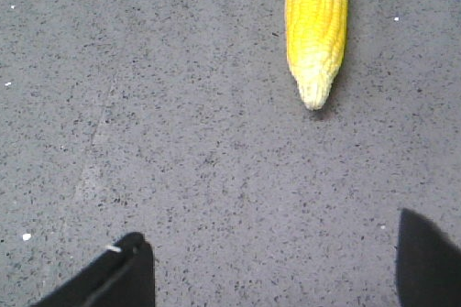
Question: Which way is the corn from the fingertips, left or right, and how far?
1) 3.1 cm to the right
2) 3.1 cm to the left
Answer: 1

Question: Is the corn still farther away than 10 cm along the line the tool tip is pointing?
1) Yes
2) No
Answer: 1

